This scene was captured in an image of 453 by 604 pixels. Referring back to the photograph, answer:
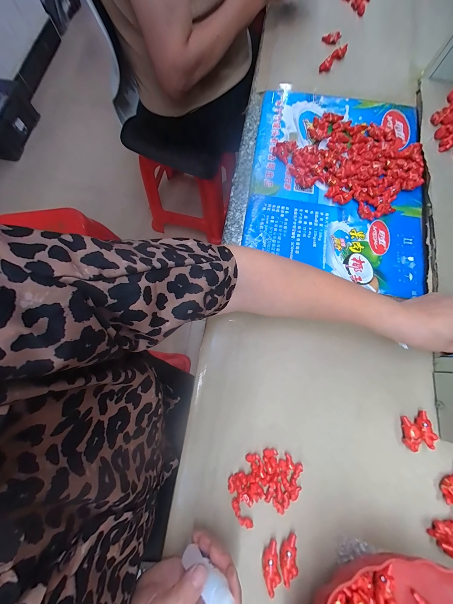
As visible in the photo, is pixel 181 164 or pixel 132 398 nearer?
pixel 132 398

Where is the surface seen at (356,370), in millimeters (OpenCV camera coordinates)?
(181, 95, 322)

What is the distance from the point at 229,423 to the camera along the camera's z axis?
1.030ft

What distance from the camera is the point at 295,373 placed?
0.324 meters

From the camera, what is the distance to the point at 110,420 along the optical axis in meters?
0.208

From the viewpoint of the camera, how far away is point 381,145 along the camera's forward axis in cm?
41.5

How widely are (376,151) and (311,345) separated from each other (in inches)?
14.08

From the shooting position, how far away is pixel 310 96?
0.457 m

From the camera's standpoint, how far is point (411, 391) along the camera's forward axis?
31.9 centimetres

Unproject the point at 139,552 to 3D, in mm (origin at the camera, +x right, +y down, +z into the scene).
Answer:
(-86, 247, 228)

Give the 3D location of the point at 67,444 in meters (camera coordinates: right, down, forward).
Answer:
(-0.116, 0.104, 0.169)

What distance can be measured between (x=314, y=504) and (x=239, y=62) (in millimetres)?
911

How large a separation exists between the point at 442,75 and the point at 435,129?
0.149 meters

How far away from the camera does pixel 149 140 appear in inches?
29.46

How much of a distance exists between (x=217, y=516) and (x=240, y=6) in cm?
86.0

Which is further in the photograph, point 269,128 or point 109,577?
point 269,128

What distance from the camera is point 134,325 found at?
0.595 feet

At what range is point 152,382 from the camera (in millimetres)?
249

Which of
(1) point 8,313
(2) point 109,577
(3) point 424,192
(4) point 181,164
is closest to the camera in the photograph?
(1) point 8,313

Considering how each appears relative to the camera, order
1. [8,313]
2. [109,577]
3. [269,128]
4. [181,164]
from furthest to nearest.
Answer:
[181,164]
[269,128]
[109,577]
[8,313]

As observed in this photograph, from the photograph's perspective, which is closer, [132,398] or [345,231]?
[132,398]

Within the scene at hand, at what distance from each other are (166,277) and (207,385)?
7.68 inches

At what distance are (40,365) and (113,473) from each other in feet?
0.419
